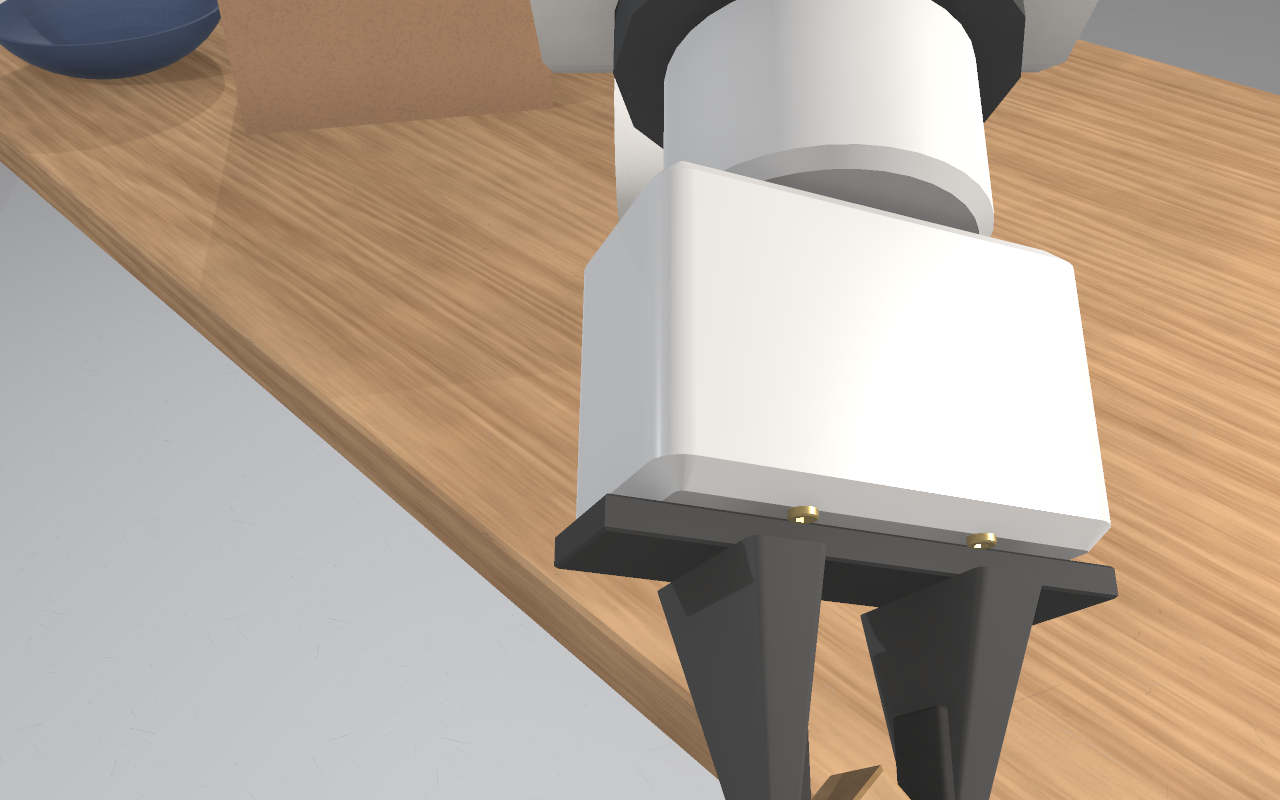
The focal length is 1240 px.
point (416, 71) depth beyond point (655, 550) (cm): 60.3
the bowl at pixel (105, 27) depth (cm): 95.0
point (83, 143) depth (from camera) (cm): 79.7
